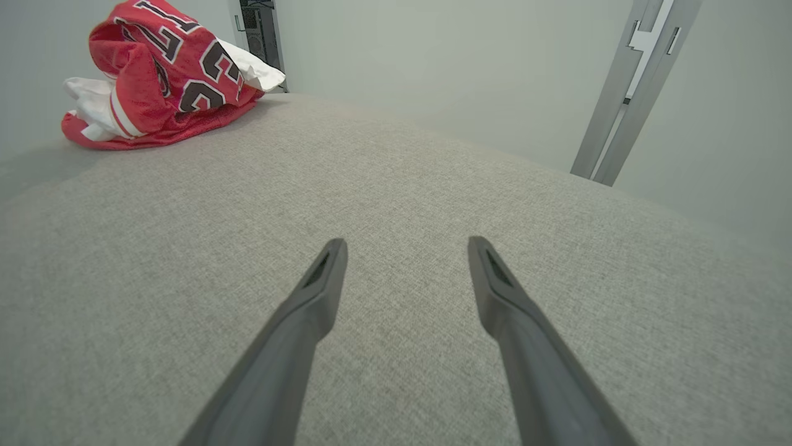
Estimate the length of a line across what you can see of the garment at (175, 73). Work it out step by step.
True size ≈ 14.3 cm
Edges: (130, 149), (204, 27)
Size in the image = sqrt((204 - 130)^2 + (149 - 27)^2) = 143 px
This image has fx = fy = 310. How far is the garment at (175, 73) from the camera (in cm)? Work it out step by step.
Distance = focal length * true size / size in the image = 310 * 14.3 / 143 = 31.0 cm
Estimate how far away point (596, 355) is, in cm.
13.4
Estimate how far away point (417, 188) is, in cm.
24.7
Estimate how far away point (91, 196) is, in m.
0.237
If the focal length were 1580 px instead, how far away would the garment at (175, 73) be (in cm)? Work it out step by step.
Distance = focal length * true size / size in the image = 1580 * 14.3 / 143 = 158.0 cm
